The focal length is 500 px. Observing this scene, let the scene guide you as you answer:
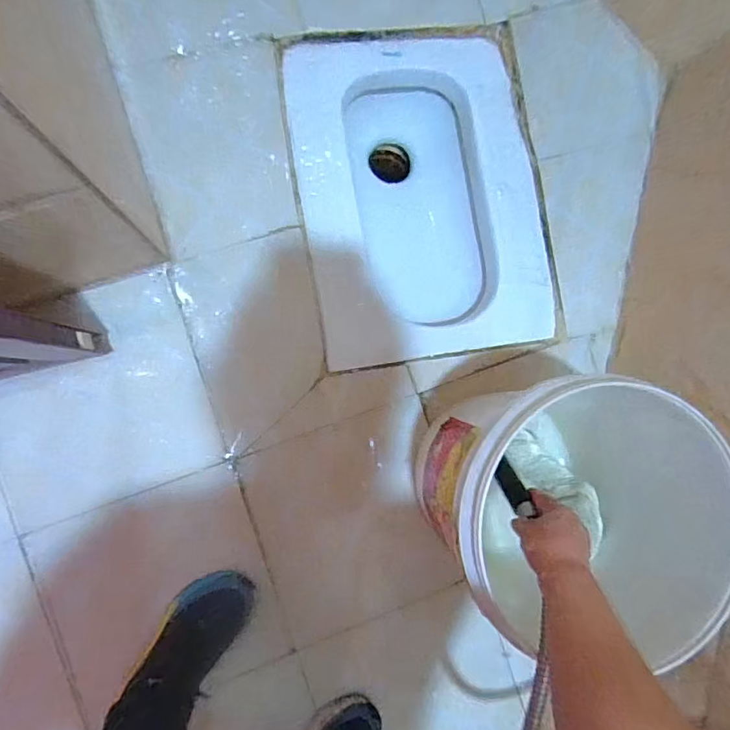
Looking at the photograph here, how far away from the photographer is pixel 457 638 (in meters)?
0.77

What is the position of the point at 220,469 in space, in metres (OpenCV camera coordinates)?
(-0.212, 0.153, 0.739)

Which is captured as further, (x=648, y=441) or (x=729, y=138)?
(x=729, y=138)

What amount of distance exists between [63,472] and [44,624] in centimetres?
20.7

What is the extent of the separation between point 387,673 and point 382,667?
1.2cm

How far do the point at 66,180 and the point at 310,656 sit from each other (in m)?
0.69

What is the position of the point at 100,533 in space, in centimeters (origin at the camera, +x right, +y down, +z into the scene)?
(-37.4, 23.9, 71.3)

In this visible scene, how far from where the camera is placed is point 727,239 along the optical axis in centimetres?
65.4

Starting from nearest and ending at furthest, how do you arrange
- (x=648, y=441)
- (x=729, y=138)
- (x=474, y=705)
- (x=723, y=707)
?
(x=723, y=707) < (x=648, y=441) < (x=729, y=138) < (x=474, y=705)

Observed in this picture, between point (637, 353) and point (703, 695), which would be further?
point (637, 353)

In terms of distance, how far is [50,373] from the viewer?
2.279 feet

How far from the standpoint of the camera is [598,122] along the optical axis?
0.83 m

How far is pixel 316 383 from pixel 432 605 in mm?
384

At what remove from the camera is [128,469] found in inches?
28.33

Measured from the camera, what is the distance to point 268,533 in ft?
2.44

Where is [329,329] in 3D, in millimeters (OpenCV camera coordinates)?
(-55, -54, 768)

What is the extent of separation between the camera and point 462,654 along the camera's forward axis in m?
0.77

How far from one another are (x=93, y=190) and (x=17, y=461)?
0.44 metres

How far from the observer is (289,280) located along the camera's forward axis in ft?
2.46

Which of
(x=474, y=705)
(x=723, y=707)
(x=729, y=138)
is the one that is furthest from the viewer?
(x=474, y=705)

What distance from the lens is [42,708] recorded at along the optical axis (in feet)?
2.26

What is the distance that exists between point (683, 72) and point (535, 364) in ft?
1.66
